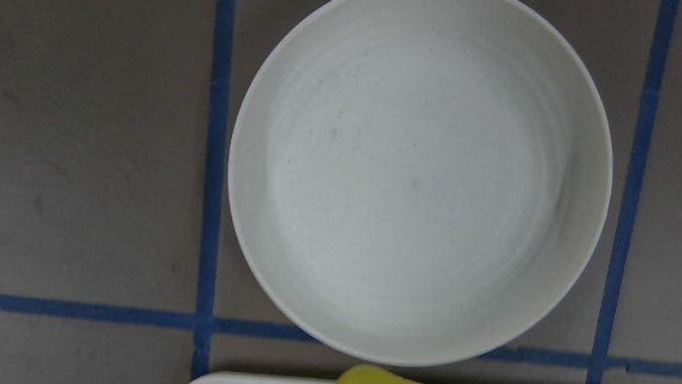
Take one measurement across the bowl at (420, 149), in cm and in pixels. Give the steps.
Actual size ≈ 19.6 cm
Edges: (229, 171), (611, 171)
Apparent size = 611 − 229 = 382 px
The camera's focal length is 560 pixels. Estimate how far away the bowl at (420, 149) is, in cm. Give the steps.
Depth = focal length × actual size ÷ apparent size = 560 × 19.6 ÷ 382 = 28.7 cm
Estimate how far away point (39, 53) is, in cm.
28.9
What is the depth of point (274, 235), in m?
0.303
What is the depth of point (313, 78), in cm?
29.1
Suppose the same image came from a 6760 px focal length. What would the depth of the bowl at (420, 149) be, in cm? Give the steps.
Depth = focal length × actual size ÷ apparent size = 6760 × 19.6 ÷ 382 = 346.8 cm
